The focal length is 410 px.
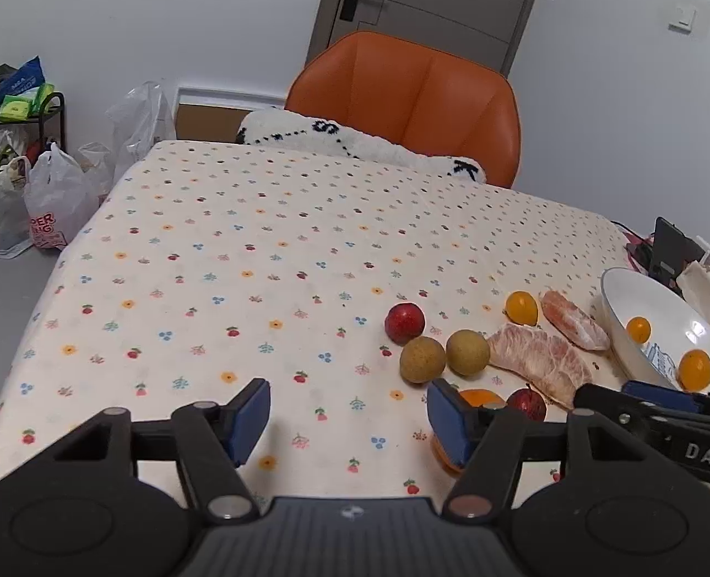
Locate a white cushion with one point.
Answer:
(355, 147)

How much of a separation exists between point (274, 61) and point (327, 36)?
233 millimetres

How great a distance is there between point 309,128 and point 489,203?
0.388m

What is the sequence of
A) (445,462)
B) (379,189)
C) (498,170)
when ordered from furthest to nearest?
(498,170) → (379,189) → (445,462)

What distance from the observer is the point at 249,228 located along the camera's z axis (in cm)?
30.8

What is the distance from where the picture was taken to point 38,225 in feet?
3.480

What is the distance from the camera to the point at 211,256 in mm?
269

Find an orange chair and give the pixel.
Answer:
(405,103)

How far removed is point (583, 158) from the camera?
48.04 inches

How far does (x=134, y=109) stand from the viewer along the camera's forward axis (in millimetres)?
1185

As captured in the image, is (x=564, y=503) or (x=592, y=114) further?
(x=592, y=114)

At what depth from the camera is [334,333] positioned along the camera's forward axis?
24.1 cm

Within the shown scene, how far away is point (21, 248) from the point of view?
3.795ft

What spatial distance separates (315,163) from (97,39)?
4.813 feet

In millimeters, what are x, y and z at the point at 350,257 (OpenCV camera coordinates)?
(-3, -23, 311)

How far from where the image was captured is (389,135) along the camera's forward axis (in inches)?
32.29

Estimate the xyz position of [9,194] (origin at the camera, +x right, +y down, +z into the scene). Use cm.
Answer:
(-118.6, -32.5, 100.6)

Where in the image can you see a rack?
(12, 120)

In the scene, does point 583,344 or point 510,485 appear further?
point 583,344

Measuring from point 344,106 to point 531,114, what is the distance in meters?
1.077
